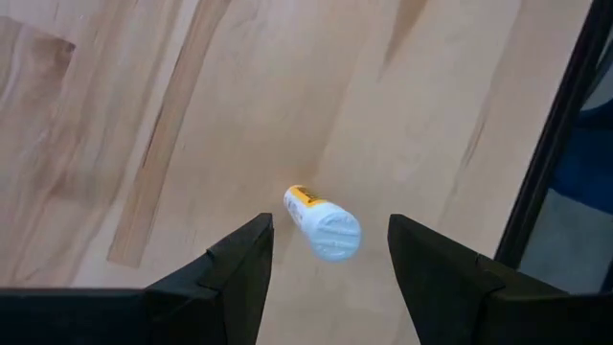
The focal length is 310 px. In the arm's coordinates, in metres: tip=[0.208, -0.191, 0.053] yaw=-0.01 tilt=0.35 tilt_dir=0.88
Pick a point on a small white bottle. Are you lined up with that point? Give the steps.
Small white bottle: at (323, 225)
Where the gripper would land: (337, 229)
Gap right in the image ≈ -0.005 m
Gap up in the image ≈ 0.002 m
Image right, in the arm's axes = (cos(yaw), sin(yaw)) = (cos(-0.01), sin(-0.01)) = (1.000, -0.010)
Image up, in the arm's axes = (-sin(yaw), cos(yaw)) = (0.010, 1.000)
Move = gap right · image right + gap up · image up = -0.005 · (1.000, -0.010) + 0.002 · (0.010, 1.000) = (-0.005, 0.002) m
Goal = tip + move = (0.208, -0.191) + (-0.005, 0.002) = (0.203, -0.189) m
Length of the move = √((-0.005)² + 0.002²) = 0.005 m
Lined up (within 0.02 m)? 0.005 < 0.02, so yes
